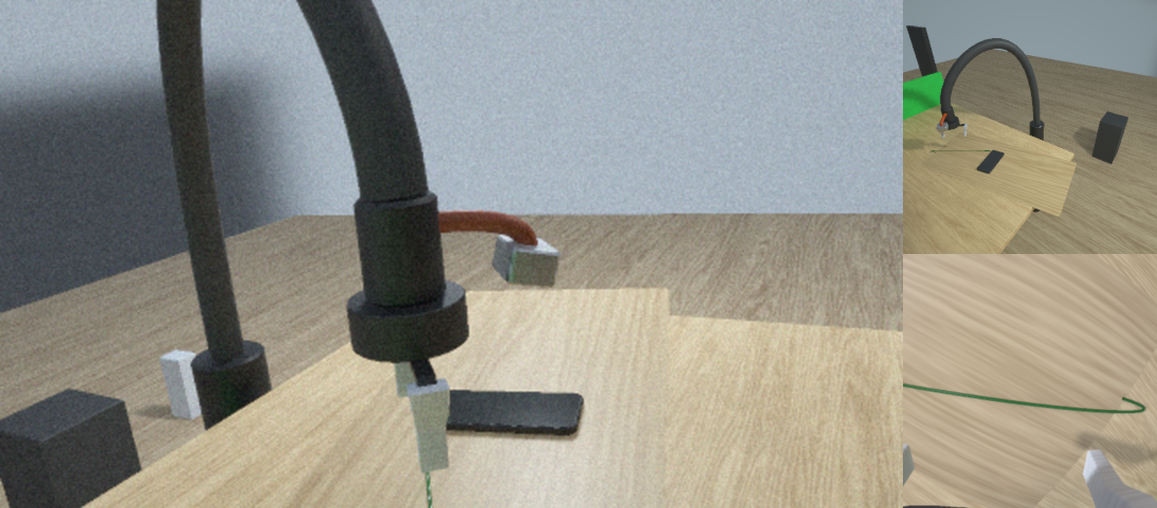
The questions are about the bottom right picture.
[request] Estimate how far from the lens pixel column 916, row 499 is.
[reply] 24.5 cm
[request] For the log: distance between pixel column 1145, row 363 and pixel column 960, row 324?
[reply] 17.9 cm
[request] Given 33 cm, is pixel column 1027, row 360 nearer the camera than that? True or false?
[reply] true
